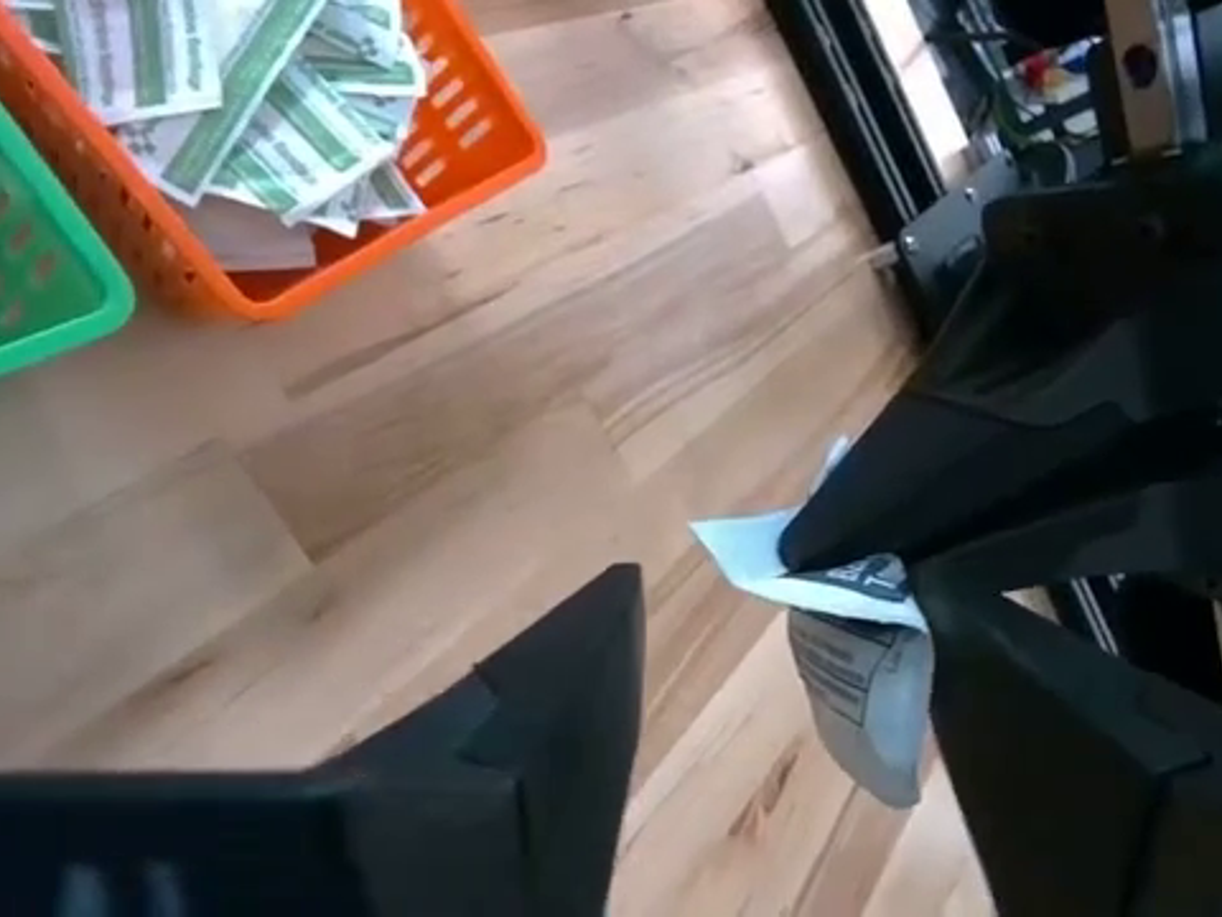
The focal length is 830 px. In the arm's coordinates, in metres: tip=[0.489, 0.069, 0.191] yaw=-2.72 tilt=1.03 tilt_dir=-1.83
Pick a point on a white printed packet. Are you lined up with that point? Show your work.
White printed packet: at (864, 683)
Where the gripper would land if it went straight down: (789, 609)
Offset right in the picture ≈ 0.009 m
Offset up in the picture ≈ -0.009 m
Picture right, in the arm's axes = (cos(yaw), sin(yaw)) = (cos(-2.72), sin(-2.72)) = (-0.912, -0.409)
Picture up, in the arm's axes = (-sin(yaw), cos(yaw)) = (0.409, -0.912)
Move = offset right · picture right + offset up · picture up = 0.009 · (-0.912, -0.409) + (-0.009) · (0.409, -0.912) = (-0.012, 0.005) m
Target = tip + move = (0.489, 0.069) + (-0.012, 0.005) = (0.477, 0.074) m
Length of the move = √((-0.012)² + 0.005²) = 0.013 m
Lined up (within 0.02 m)? 0.013 < 0.02, so yes
